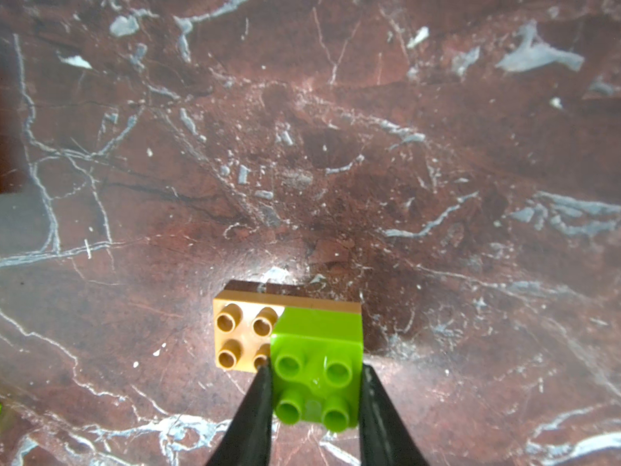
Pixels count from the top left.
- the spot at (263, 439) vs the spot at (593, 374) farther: spot at (593, 374)
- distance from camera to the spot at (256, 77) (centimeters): 10.4
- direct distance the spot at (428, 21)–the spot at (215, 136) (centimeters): 9.0
